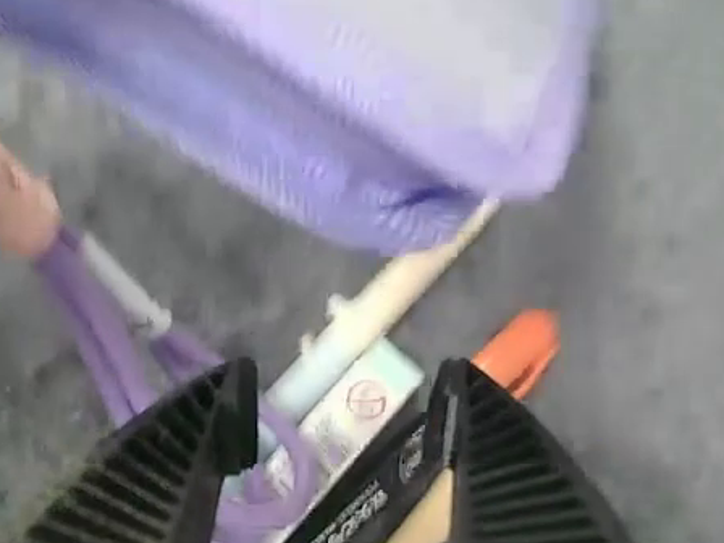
Does the gap between the lens and the grey tabletop at (707, 193) exceed 0.2 metres? (Y/N)
Y
How far is the black marker at (343, 521) from me, looking through this camera (metres)? Number only.
0.183
From the camera, how far is the cream pen at (408, 282) (metres)? Number only.
0.216
Estimate how far from the lens the point at (304, 399) is. Give it in metres. Number only.
0.194
What's the spatial distance between the black marker at (343, 521) and the cream pen at (408, 282) (metres)? Number only.
0.070
In this image, which is closer: the point at (495, 241) or the purple pouch at (272, 49)?
purple pouch at (272, 49)
Which of the point at (710, 139) and the point at (669, 532) is at the front, depth-wise?
point at (669, 532)
Camera-to-point at (632, 333) range (metres)? Number only.
0.231
